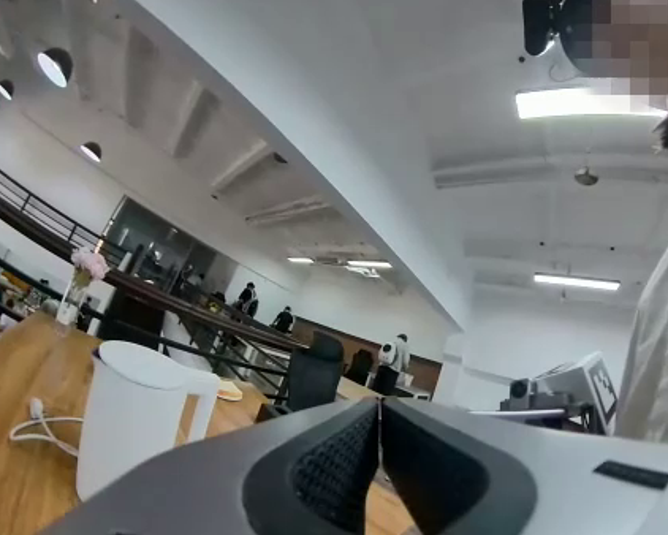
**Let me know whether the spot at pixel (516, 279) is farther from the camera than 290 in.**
No

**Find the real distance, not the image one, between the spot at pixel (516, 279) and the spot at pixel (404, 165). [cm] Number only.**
315.6

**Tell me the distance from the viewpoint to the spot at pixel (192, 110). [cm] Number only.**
356.3

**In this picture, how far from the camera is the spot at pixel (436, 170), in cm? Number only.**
275.3

